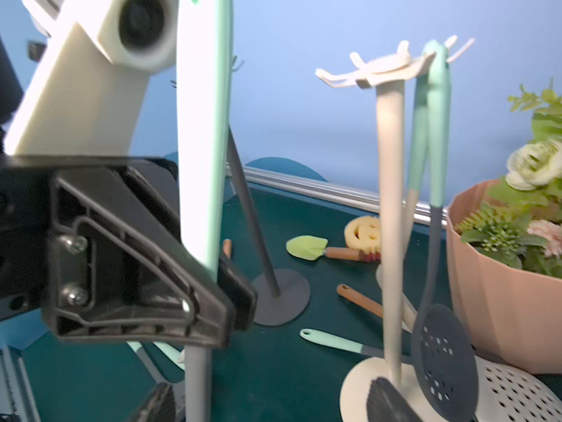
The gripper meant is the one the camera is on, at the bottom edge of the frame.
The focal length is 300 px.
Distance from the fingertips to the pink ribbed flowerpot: 15.5 inches.
